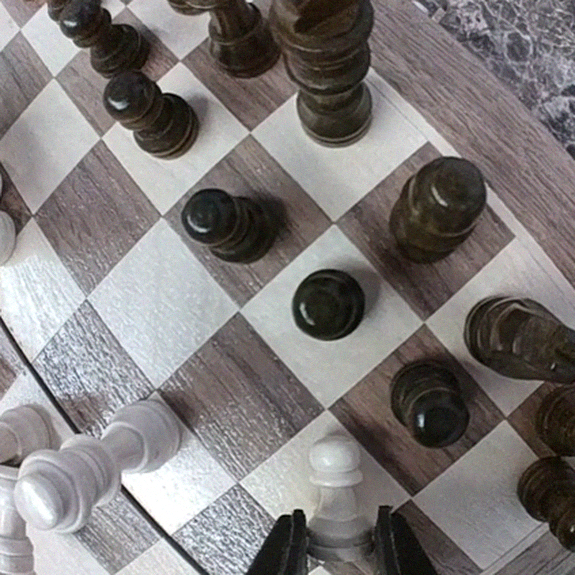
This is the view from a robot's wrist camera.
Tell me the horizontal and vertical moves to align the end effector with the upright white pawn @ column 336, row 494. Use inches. 0.0 inches left, then 0.3 inches up
